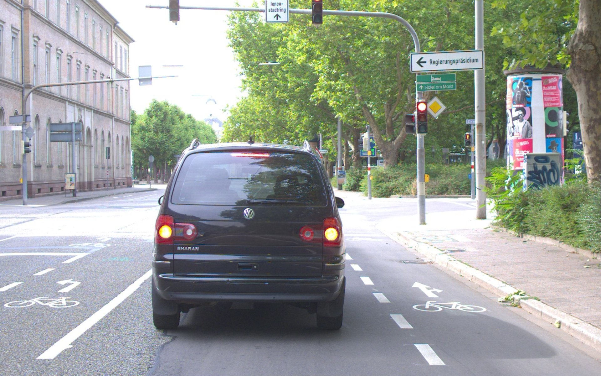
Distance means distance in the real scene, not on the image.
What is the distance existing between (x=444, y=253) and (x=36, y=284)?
24.5 feet

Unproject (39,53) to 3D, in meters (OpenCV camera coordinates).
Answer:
(-13.79, -6.91, 57.17)

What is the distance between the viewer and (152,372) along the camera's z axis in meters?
7.94

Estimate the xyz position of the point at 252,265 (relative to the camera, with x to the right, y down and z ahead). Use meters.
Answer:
(-0.39, 0.68, 9.03)

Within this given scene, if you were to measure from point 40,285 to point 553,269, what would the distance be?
6920 mm

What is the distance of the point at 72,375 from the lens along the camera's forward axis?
25.4 ft

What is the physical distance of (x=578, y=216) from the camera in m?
17.3

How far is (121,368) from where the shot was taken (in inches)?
316

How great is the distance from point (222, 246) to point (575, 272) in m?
6.83

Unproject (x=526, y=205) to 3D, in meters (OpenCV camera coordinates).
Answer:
(4.40, 0.40, 20.75)

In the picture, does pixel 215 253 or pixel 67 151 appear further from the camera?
pixel 67 151

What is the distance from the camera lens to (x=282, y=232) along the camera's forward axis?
9055 millimetres

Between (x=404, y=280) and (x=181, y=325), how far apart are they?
227 inches

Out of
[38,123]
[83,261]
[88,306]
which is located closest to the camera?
[88,306]

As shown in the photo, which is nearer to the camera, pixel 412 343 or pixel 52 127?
pixel 412 343

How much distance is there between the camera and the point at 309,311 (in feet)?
32.8

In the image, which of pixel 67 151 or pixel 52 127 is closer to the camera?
pixel 52 127

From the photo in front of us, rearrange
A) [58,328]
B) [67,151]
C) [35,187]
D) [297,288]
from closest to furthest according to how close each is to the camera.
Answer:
[297,288] < [58,328] < [35,187] < [67,151]

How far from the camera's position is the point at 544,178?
23714mm

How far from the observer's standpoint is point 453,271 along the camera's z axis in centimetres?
1637

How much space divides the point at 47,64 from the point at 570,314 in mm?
52435

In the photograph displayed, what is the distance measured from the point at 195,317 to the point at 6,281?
4923 millimetres

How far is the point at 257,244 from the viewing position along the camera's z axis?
903cm
